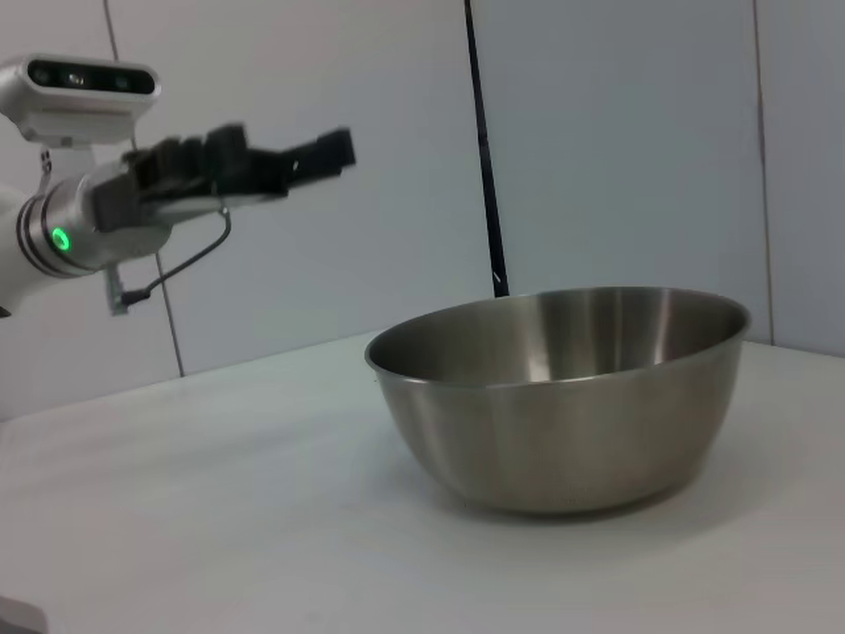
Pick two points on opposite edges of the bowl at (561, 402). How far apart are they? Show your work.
Physical span ≈ 19.0 cm
Edges: (392, 416), (733, 387)
Apparent span = √((733 - 392)² + (416 - 387)²) = 342 px
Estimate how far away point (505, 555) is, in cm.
41.5
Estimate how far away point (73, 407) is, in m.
0.866
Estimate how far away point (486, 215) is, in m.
1.091
